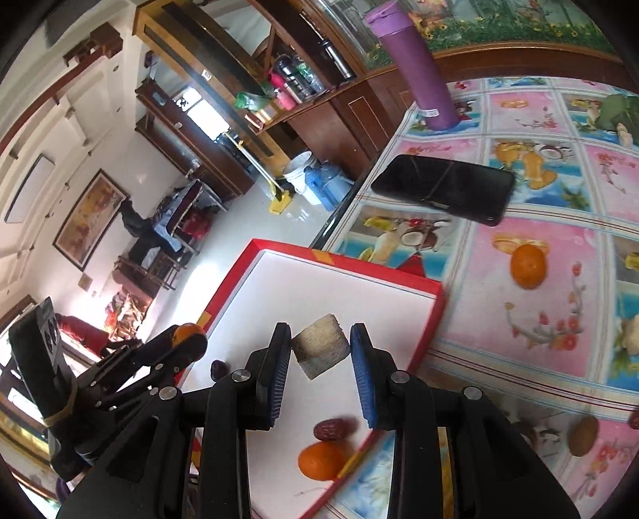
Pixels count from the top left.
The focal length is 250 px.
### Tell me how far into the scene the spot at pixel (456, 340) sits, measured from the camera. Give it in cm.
About 15.3 cm

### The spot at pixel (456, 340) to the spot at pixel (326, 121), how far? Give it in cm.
About 144.4 cm

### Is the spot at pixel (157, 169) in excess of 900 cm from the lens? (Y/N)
N

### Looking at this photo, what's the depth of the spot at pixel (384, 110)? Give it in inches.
About 45.5 in

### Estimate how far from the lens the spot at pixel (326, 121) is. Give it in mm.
About 1273 mm

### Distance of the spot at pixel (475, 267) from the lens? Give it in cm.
About 17.5 cm

